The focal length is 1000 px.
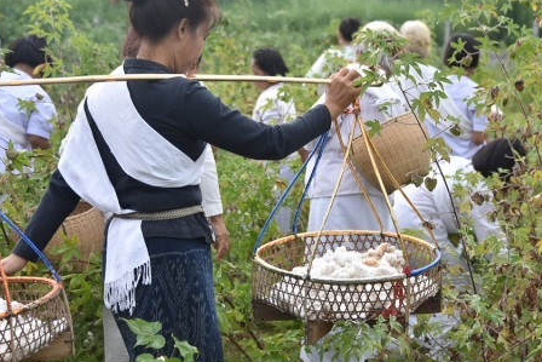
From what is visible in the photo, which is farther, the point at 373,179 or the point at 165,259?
the point at 373,179

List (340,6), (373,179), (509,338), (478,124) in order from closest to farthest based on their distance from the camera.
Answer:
1. (509,338)
2. (373,179)
3. (478,124)
4. (340,6)

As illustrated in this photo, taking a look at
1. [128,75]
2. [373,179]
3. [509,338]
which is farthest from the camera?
[373,179]

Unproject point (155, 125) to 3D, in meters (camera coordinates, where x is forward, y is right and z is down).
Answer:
(2.73, -0.31, -0.15)

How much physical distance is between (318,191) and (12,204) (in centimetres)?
125

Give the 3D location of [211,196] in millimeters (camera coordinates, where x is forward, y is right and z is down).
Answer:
(3578, -213, 56)

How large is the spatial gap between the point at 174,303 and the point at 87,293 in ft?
3.22

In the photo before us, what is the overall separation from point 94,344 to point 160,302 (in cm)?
144

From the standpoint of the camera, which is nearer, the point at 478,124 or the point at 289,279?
the point at 289,279

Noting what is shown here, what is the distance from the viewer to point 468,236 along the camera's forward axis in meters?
3.32

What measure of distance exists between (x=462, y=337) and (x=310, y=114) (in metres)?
0.86

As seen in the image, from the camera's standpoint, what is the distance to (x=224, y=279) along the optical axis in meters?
4.10

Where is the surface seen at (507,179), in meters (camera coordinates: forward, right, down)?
(4.72, 1.12, -0.01)

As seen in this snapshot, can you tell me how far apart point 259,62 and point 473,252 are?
3.20 meters

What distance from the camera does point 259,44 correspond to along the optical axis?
1071 centimetres

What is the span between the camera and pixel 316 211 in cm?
413

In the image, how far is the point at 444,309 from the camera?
3213 mm

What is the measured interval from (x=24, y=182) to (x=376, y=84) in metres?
1.91

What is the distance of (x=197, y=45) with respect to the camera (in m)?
2.87

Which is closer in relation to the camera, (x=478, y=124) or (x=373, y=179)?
(x=373, y=179)

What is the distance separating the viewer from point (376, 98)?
3942 millimetres

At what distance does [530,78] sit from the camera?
337 cm

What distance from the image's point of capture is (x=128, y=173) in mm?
2766
